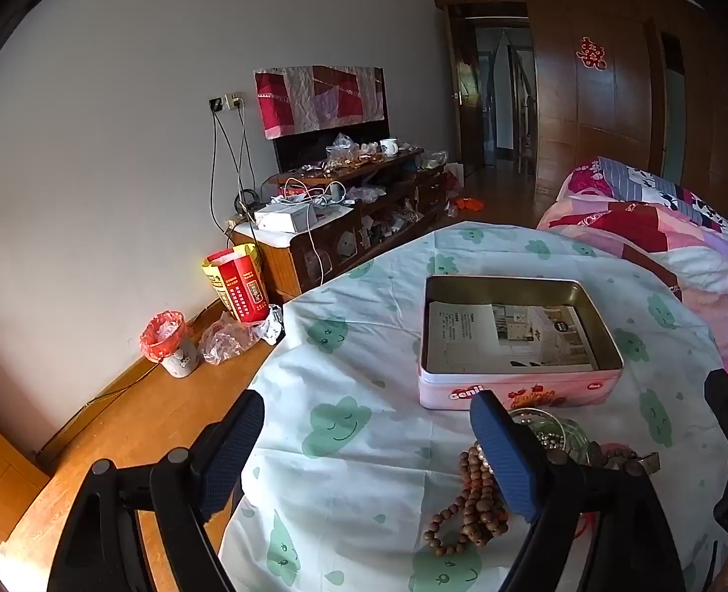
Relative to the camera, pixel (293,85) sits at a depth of 118 cm.
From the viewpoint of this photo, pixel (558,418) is 20 cm away.
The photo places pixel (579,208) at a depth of 82 cm.
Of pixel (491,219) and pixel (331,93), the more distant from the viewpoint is pixel (491,219).
